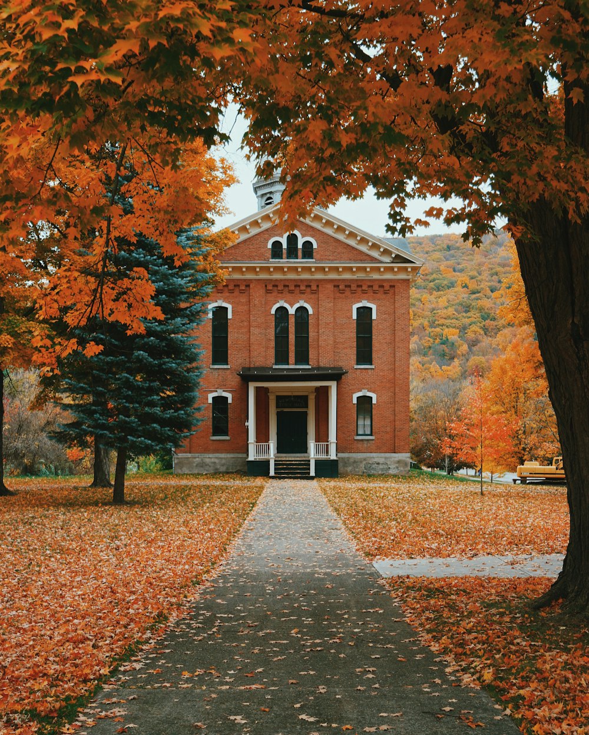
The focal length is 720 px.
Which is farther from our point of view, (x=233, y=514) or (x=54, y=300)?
(x=233, y=514)

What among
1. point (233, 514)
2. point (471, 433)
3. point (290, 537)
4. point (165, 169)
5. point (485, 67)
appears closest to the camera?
point (485, 67)

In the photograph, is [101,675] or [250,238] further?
[250,238]

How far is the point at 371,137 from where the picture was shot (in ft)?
20.1

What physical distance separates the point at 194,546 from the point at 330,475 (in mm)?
19303

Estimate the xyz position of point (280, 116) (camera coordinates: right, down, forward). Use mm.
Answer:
(-113, -2053, 5859)

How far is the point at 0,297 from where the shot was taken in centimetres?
2144

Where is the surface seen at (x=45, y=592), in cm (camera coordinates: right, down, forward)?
(-333, 301, 959)

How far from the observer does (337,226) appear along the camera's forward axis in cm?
3397

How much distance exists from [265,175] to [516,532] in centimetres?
1022

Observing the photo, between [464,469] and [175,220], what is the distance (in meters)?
66.2

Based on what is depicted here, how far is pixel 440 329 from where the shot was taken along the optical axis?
76875 mm

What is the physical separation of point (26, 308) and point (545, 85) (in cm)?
1924

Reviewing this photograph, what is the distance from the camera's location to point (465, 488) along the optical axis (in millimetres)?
28688

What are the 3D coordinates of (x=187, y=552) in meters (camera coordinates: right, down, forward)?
(-1.91, 3.30, 12.77)

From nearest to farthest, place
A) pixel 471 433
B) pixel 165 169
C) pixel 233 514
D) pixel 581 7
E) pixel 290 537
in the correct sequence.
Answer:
pixel 581 7 → pixel 165 169 → pixel 290 537 → pixel 233 514 → pixel 471 433

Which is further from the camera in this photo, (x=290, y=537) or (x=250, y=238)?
(x=250, y=238)

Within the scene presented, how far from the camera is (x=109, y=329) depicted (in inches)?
802

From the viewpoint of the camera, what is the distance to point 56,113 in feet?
15.9

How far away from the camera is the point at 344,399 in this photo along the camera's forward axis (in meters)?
34.3

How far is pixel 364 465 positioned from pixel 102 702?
2891cm

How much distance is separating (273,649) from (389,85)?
6.13m

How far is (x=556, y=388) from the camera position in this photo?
25.7ft
